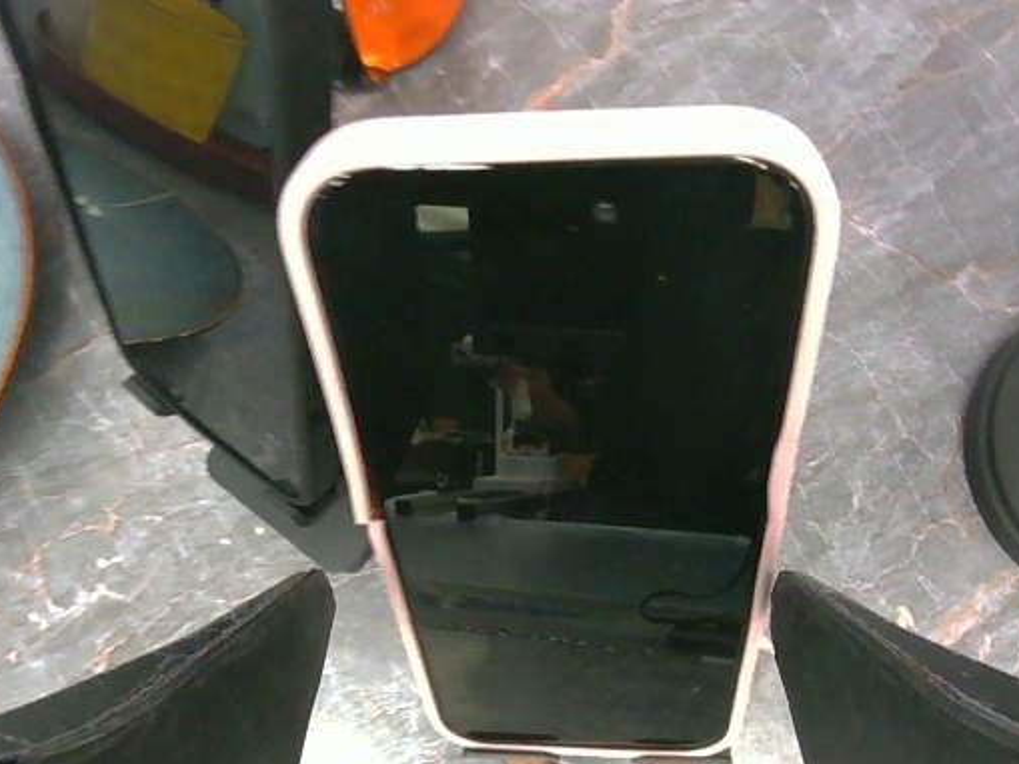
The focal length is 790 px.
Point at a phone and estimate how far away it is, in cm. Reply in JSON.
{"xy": [565, 309], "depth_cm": 11.3}
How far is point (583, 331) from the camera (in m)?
0.12
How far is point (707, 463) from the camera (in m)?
0.13
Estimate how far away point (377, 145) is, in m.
0.10
